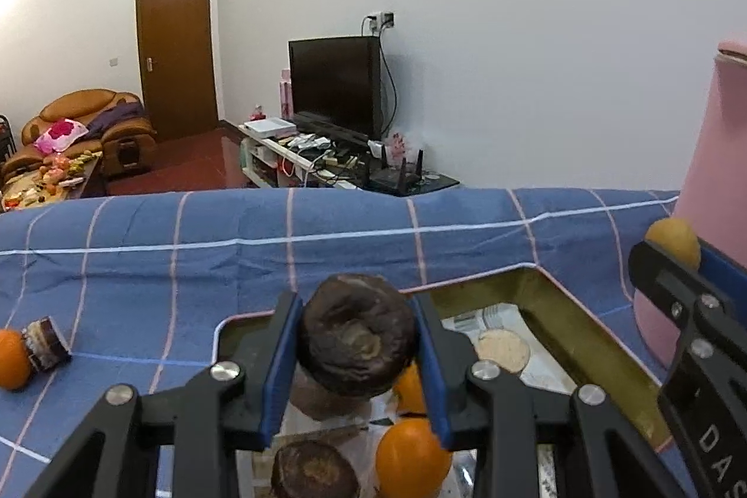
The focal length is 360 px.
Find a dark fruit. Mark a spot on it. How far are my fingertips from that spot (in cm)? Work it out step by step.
Where the fingertips would meet: pixel (353, 305), depth ≈ 13.1 cm
Dark fruit: pixel (358, 342), depth ≈ 9.7 cm
Forward = object depth − fingertip depth = 9.7 − 13.1 = -3.4 cm
Right of the fingertips ≈ 0.1 cm
Down from the fingertips ≈ 0.2 cm
Total distance = √(forward² + right² + down²) = √((-3.4)² + 0.1² + 0.2²) = 3.4 cm
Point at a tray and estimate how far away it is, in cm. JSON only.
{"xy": [590, 328], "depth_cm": 16.5}
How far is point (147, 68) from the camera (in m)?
3.372
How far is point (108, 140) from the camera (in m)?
2.526
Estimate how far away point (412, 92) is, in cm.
145.1
